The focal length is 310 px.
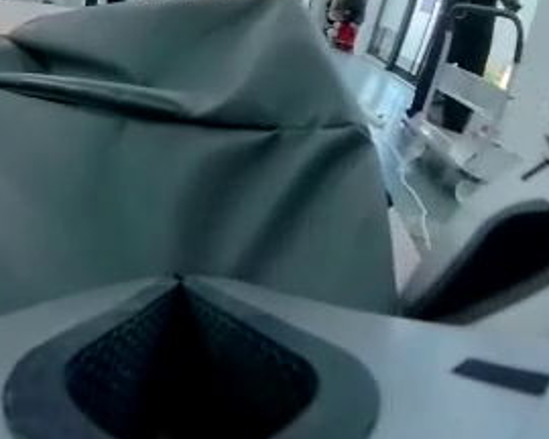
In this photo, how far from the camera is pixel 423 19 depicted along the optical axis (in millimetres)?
3594

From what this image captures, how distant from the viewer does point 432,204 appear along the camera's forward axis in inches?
56.98

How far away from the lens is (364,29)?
4687 mm

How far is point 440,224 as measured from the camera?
52.38 inches
